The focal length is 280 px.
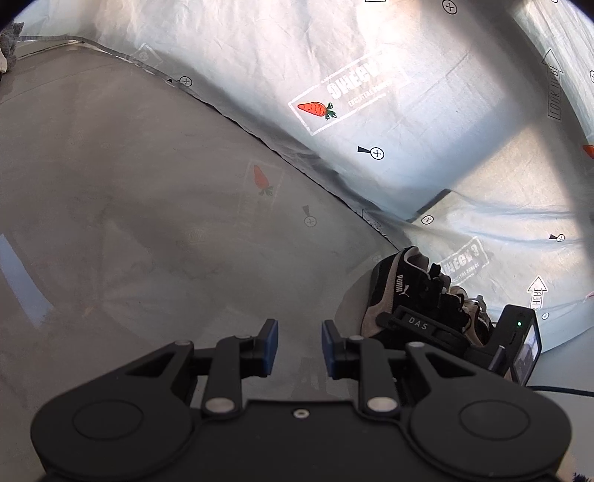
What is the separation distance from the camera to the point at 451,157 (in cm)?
44.0

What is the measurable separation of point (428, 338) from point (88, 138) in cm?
43.4

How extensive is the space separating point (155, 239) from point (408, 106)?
44.3 centimetres

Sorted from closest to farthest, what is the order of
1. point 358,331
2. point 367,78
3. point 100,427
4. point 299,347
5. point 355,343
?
point 100,427
point 355,343
point 299,347
point 358,331
point 367,78

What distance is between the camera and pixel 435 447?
0.042m

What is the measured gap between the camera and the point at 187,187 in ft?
0.991

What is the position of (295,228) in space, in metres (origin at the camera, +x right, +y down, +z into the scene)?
(-0.010, -0.040, 0.382)

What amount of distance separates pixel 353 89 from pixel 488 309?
0.614 meters

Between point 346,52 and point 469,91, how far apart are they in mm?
221

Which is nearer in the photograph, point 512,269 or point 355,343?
point 355,343

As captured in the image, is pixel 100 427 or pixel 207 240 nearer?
pixel 100 427

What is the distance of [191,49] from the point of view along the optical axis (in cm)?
39.8

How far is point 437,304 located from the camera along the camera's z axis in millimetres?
338

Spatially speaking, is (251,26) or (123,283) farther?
(251,26)

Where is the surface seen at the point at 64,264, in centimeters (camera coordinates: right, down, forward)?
(-19.8, 0.7, 16.7)

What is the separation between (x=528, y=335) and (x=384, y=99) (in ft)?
1.391

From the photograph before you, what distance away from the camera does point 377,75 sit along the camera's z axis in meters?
0.389

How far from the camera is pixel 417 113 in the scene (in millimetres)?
409

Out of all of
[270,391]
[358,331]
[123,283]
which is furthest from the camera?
[358,331]

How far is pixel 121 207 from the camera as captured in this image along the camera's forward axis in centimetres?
23.1

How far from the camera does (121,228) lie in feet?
0.725

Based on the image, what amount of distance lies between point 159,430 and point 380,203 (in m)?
0.561

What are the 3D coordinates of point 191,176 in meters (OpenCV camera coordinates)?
(-0.138, -0.100, 0.316)
